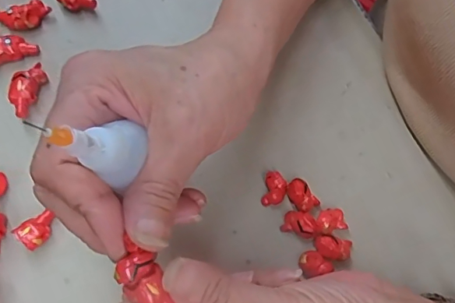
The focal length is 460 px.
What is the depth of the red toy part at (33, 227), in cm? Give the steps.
Edge pixels: (17, 239), (53, 212)
Actual span: about 2.7 cm
Span in the image = sqrt((53 - 17)^2 + (239 - 212)^2) = 45 px
Distance from the camera = focal length * actual span / span in the image = 460 * 2.7 / 45 = 27.6 cm
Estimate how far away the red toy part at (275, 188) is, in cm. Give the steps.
Edge pixels: (274, 170), (274, 205)
Actual span: about 2.2 cm
Span in the image = 205 - 170 = 35 px
Distance from the camera = focal length * actual span / span in the image = 460 * 2.2 / 35 = 28.9 cm
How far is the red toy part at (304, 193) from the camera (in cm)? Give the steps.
Edge pixels: (289, 181), (310, 211)
Actual span: about 2.3 cm
Span in the image = sqrt((310 - 289)^2 + (211 - 181)^2) = 37 px
Distance from the camera = focal length * actual span / span in the image = 460 * 2.3 / 37 = 28.6 cm
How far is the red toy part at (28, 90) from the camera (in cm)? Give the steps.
Edge pixels: (41, 64), (14, 110)
Actual span: about 3.5 cm
Span in the image = sqrt((41 - 14)^2 + (110 - 64)^2) = 53 px
Distance from the camera = focal length * actual span / span in the image = 460 * 3.5 / 53 = 30.4 cm
